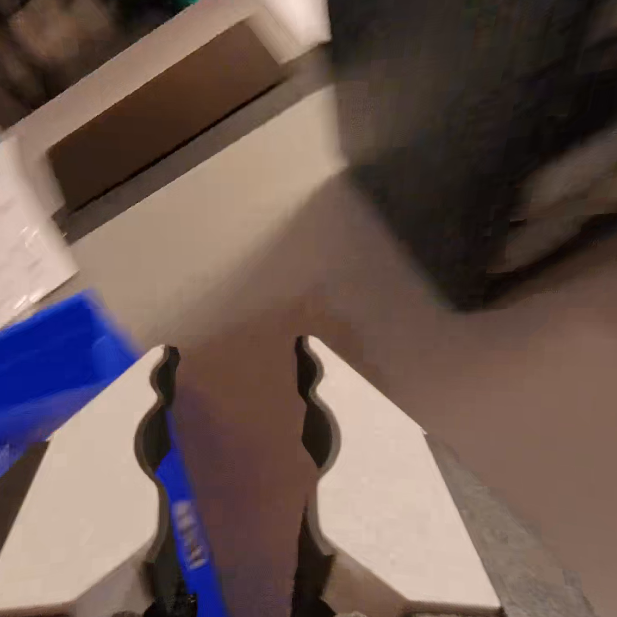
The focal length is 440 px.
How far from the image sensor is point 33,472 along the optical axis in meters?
0.072

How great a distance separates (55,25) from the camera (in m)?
2.125

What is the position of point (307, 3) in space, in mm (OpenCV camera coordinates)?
(-12, -270, 474)

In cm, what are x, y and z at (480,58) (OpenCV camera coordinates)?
(5.5, -8.1, 18.4)

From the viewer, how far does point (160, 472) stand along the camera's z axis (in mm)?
240

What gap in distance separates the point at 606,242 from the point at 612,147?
109 millimetres

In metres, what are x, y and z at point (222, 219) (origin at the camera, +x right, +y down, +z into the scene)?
(-0.079, -0.070, 0.386)

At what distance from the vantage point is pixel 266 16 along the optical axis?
1.584 feet

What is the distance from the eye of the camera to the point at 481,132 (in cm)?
20.1

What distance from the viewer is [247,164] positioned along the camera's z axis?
1.338 feet

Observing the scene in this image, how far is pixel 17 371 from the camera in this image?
0.267m

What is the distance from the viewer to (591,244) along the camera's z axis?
0.330 meters

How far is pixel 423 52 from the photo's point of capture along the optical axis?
0.211m
